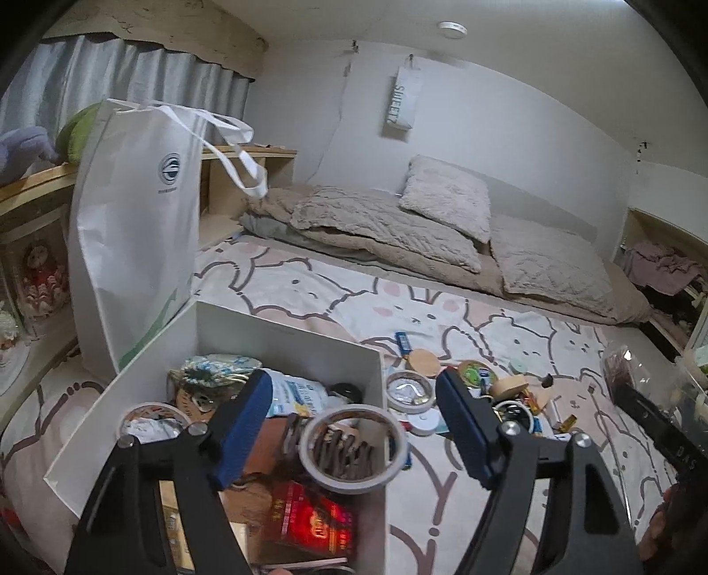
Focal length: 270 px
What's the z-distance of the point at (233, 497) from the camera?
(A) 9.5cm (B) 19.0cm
(B) 19.0cm
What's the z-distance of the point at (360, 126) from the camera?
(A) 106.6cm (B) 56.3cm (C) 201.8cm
(A) 106.6cm
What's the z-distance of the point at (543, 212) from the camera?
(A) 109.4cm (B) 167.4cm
(A) 109.4cm
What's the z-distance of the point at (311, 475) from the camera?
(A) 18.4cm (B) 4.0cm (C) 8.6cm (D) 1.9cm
(A) 18.4cm
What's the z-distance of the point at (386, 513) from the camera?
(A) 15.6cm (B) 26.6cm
(A) 15.6cm
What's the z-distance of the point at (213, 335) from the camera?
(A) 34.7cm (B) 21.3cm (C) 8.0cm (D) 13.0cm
(A) 34.7cm
